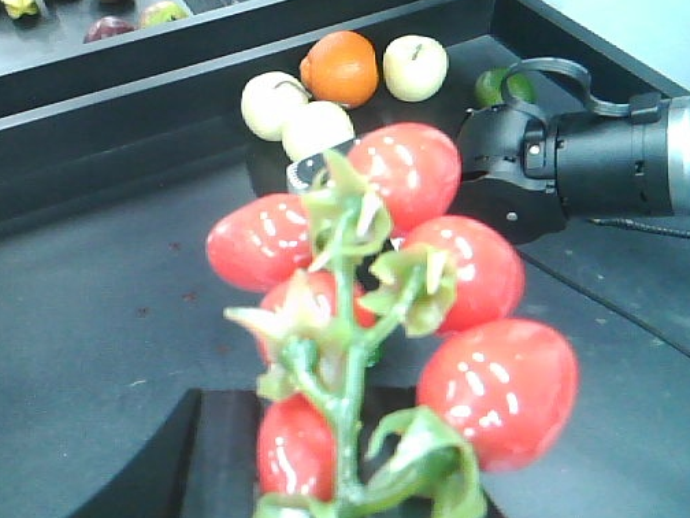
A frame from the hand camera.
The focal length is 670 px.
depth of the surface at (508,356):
103 millimetres
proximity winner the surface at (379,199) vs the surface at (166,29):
The surface at (379,199)
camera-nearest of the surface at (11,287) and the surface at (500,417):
The surface at (500,417)
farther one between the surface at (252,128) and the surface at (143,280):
The surface at (252,128)
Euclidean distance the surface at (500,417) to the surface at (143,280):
634 millimetres
